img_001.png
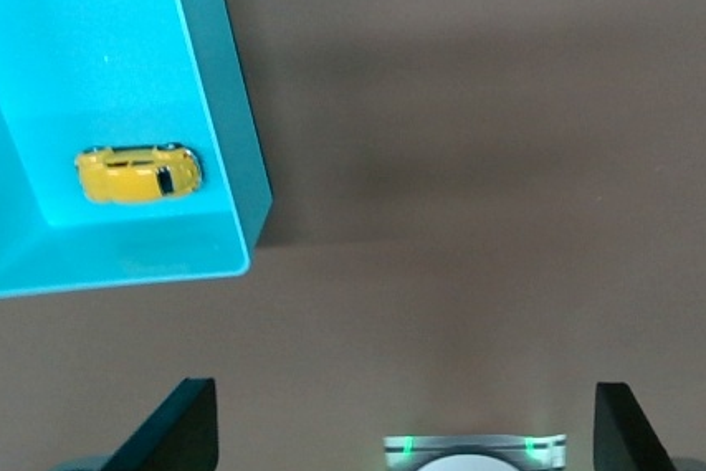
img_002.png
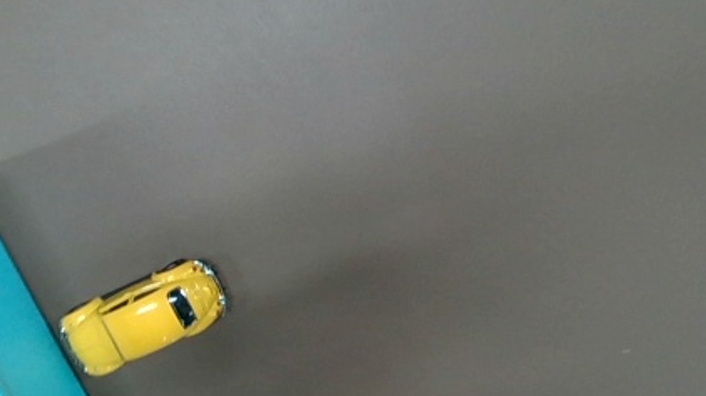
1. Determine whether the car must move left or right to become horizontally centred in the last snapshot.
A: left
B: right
B: right
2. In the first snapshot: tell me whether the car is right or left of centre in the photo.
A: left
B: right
A: left
